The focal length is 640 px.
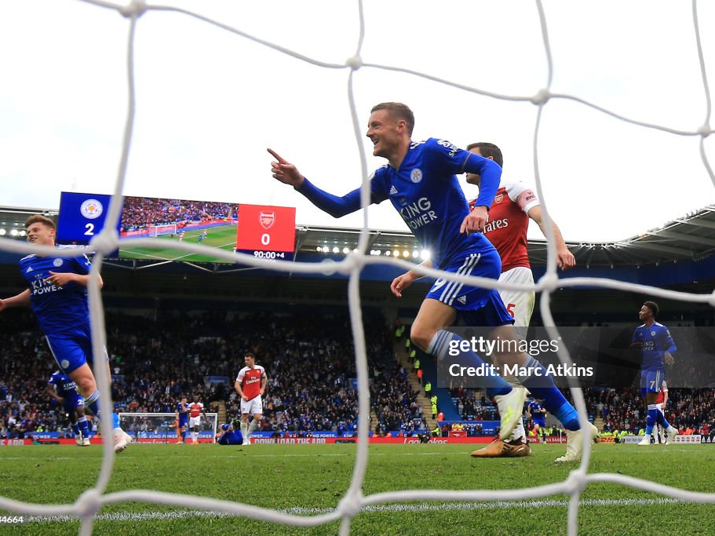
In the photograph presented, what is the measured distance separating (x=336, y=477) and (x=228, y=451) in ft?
16.0

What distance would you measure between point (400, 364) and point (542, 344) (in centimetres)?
1859

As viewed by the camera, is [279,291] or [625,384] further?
[279,291]

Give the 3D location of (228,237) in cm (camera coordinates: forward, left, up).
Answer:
(1991, 398, 95)

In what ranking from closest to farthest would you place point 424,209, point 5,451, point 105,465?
1. point 105,465
2. point 424,209
3. point 5,451

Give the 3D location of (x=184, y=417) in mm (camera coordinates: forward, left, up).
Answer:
(16415, 4405, -3825)

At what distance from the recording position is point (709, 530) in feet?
7.71

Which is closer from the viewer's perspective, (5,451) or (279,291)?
(5,451)

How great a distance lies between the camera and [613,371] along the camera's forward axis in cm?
1730

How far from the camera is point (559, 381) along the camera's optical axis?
10.5 metres

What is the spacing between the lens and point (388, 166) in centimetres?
374

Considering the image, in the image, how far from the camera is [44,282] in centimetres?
525

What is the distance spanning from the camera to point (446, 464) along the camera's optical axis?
454 centimetres

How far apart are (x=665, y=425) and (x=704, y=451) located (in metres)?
1.82

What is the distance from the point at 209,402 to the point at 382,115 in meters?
19.7

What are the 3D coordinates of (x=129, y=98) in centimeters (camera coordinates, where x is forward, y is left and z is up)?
(164, 58, 43)

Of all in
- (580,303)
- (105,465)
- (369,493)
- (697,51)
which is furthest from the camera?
(580,303)

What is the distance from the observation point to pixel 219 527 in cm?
242

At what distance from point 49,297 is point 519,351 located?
378 centimetres

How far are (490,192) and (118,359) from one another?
21.4 meters

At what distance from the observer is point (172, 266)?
22653mm

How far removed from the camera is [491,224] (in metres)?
4.83

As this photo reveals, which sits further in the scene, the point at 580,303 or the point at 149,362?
the point at 580,303
